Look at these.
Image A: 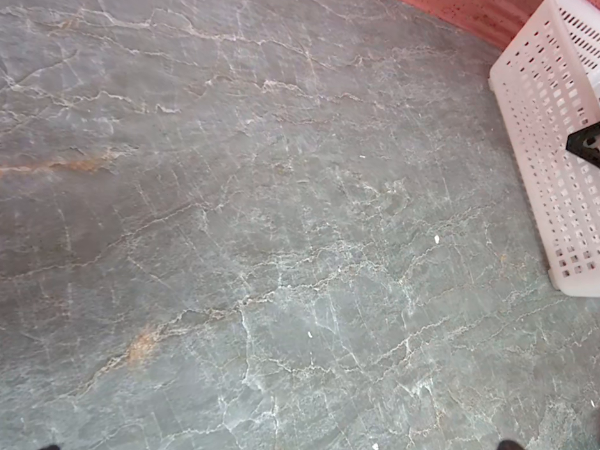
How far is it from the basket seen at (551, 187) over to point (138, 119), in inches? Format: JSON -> {"result_in": 17.5}
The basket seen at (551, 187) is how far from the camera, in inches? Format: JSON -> {"result_in": 19.5}
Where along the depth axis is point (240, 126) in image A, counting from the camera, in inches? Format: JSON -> {"result_in": 12.2}
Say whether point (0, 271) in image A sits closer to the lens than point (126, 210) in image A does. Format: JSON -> {"result": true}
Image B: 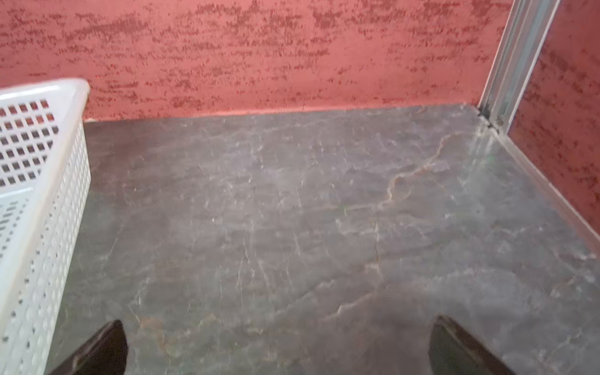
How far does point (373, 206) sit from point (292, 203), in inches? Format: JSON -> {"result_in": 3.1}
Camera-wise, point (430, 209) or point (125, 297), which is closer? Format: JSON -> {"result": "point (125, 297)"}
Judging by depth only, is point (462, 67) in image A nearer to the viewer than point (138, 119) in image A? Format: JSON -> {"result": false}
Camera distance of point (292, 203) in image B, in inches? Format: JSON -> {"result_in": 12.6}
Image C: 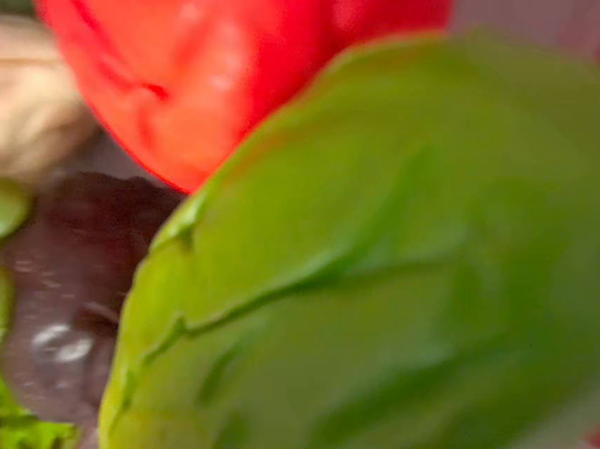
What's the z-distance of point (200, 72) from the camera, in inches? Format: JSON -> {"result_in": 2.5}
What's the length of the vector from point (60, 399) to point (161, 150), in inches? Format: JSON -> {"result_in": 2.2}
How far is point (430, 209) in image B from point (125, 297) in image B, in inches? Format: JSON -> {"result_in": 11.0}
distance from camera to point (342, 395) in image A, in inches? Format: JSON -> {"result_in": 11.1}
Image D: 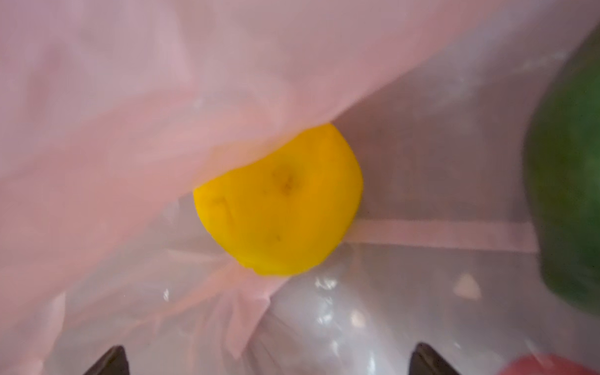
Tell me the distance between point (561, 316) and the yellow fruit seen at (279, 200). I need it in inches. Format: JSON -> {"result_in": 3.8}
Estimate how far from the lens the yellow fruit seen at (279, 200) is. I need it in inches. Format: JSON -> {"result_in": 5.2}
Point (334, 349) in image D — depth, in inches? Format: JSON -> {"result_in": 6.4}
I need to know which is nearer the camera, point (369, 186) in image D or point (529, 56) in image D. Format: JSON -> {"result": "point (529, 56) in image D"}
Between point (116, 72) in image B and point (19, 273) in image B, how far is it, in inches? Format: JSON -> {"result_in": 14.8}
